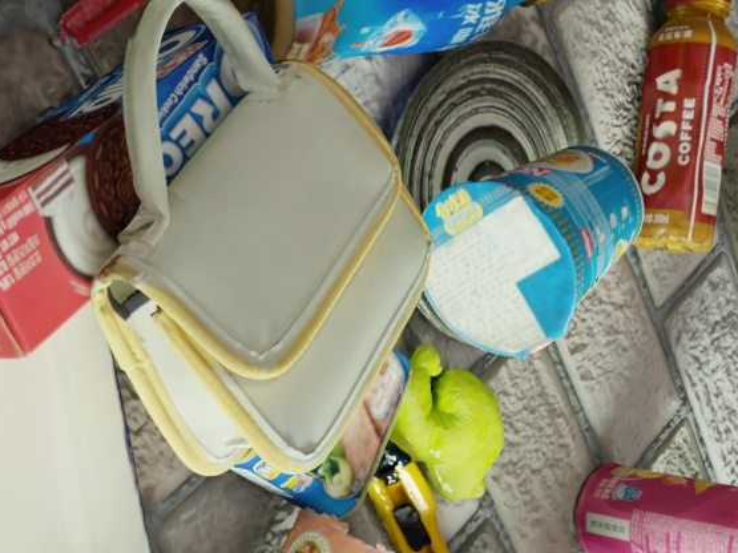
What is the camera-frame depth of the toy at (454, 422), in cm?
70.8
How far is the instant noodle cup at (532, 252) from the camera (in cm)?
67.1
